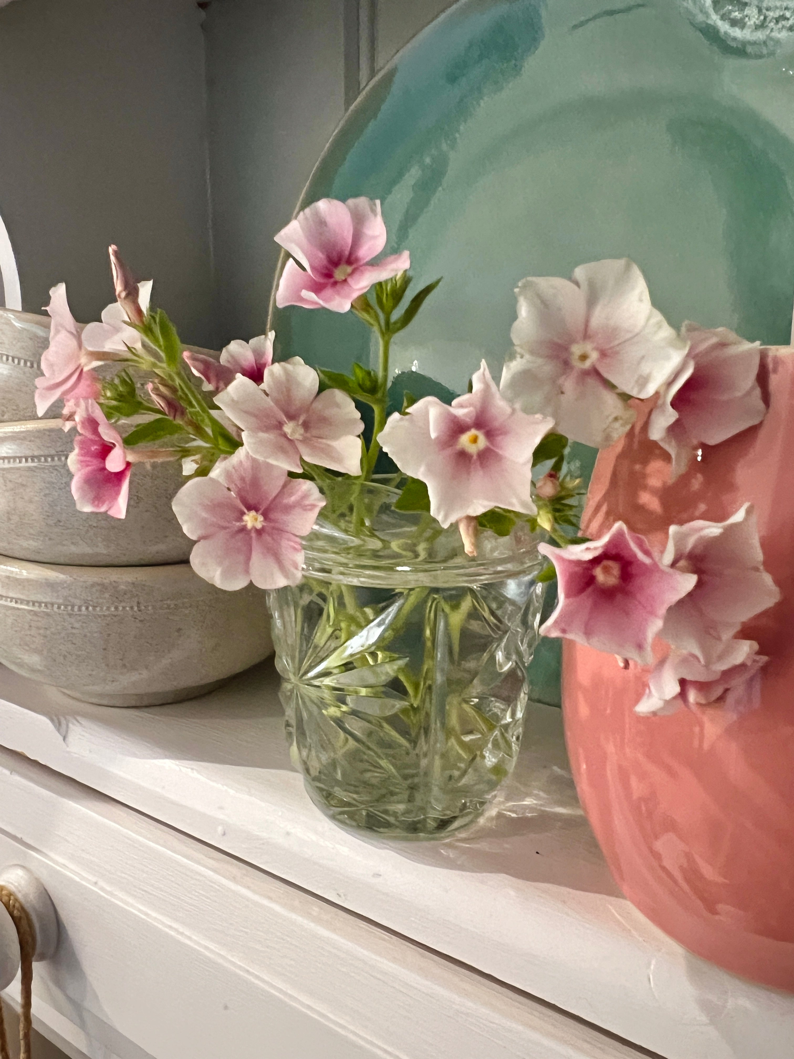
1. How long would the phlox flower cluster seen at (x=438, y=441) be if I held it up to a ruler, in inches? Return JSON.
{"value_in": 6}
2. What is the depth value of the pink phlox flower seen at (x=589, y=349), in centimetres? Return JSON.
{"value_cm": 25}
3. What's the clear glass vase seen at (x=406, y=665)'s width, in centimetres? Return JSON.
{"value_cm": 7}
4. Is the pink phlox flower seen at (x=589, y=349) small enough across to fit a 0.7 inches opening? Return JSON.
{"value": false}
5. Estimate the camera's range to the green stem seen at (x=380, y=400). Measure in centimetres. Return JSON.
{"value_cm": 30}
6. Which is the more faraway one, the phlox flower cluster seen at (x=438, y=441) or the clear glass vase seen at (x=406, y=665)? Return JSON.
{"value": "clear glass vase"}
